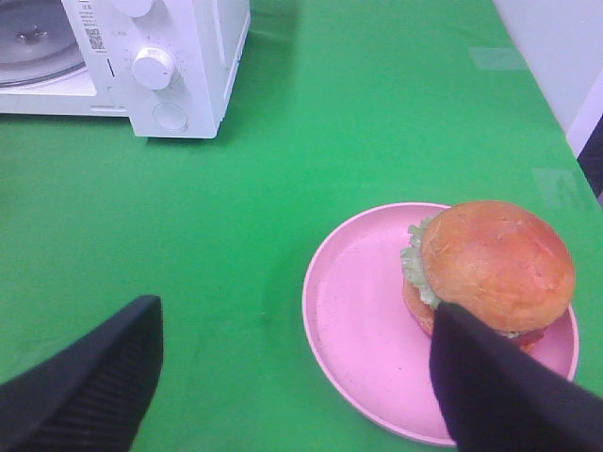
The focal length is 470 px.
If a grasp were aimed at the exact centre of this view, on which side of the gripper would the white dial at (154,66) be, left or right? Left.
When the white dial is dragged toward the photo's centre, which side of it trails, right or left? Left.
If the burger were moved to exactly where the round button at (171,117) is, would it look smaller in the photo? Yes.
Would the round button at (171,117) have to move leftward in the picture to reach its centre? No.
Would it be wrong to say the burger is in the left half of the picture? Yes.
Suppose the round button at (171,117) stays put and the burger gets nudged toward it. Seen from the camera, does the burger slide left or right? Left.
